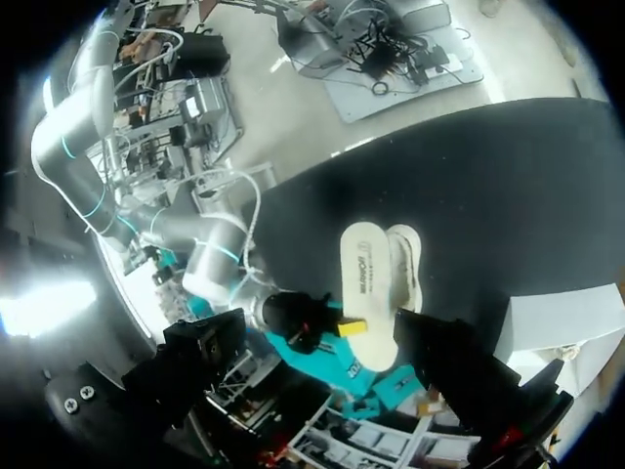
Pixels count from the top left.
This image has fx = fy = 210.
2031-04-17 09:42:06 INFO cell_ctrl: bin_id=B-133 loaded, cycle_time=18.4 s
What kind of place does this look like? a robotics lab or workshop
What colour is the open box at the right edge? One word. White
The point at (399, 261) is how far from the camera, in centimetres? 39.7cm
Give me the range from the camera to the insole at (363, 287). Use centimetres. 25.8cm
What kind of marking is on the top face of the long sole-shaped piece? dark printed lettering
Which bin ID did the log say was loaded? The log says bin B-133 was loaded.
